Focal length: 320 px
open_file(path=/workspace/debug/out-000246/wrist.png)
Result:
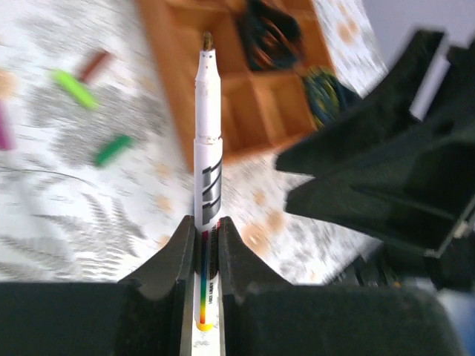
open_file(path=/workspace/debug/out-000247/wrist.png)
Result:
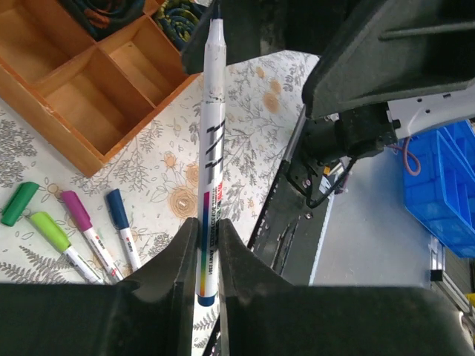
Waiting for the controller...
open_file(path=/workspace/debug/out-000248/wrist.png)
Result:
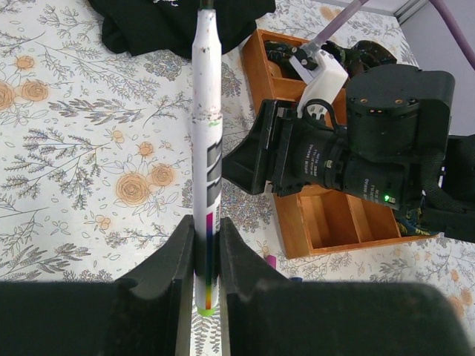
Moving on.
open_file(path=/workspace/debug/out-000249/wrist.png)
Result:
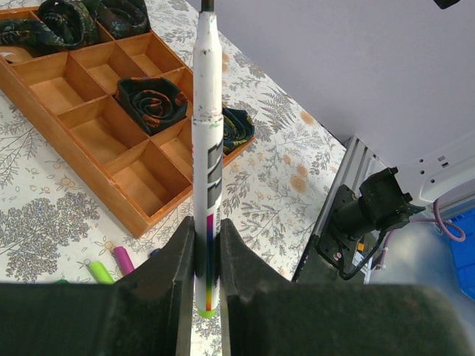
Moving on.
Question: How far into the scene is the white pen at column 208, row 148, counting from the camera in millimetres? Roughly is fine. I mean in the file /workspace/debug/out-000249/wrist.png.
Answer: The estimated depth of the white pen at column 208, row 148 from the camera is 100 millimetres.

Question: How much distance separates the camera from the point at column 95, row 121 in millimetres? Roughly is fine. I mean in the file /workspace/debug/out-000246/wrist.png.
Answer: The point at column 95, row 121 lies at roughly 299 millimetres from the camera.

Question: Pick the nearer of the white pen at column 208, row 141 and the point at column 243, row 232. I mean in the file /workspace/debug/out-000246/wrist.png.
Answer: Between the white pen at column 208, row 141 and the point at column 243, row 232, the one closer to the camera is the white pen at column 208, row 141.

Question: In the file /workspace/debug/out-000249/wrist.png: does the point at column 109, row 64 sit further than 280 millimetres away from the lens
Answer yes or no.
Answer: yes

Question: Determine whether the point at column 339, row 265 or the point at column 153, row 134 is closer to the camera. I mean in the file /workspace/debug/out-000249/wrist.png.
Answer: Of the point at column 153, row 134 and the point at column 339, row 265, the one nearer the lens is the point at column 153, row 134.

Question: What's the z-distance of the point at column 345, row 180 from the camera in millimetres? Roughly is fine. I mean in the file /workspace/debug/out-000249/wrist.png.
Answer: From the lens, the point at column 345, row 180 is about 715 millimetres away.

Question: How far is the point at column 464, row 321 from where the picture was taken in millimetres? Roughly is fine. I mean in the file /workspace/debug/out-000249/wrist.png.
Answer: The depth of the point at column 464, row 321 is 680 millimetres.

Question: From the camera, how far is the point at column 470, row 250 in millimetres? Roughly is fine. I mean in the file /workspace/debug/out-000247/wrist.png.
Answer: Measured from the camera, the point at column 470, row 250 is 881 millimetres away.

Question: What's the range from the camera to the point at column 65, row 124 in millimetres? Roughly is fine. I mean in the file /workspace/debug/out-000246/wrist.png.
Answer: Along the camera's viewing axis, the point at column 65, row 124 is 282 millimetres out.

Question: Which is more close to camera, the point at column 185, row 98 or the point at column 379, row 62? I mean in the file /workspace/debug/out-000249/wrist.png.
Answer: Of the two, the point at column 185, row 98 and the point at column 379, row 62, the one nearest the camera is the point at column 185, row 98.

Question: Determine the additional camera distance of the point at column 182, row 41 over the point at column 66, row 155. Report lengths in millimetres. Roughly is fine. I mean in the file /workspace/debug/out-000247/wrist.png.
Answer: Measured from the camera, the point at column 182, row 41 sits behind the point at column 66, row 155 by 78 millimetres.

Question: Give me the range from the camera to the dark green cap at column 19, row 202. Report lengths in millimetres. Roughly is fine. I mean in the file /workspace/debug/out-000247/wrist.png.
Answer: The distance between the lens and the dark green cap at column 19, row 202 is 259 millimetres.

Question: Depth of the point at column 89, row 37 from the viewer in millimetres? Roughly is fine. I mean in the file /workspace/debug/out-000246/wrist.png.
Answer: In camera coordinates, the point at column 89, row 37 has a depth of 310 millimetres.

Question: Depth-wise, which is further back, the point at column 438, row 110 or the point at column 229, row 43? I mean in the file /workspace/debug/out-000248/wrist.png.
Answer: Of the point at column 438, row 110 and the point at column 229, row 43, the one with the larger depth is the point at column 229, row 43.

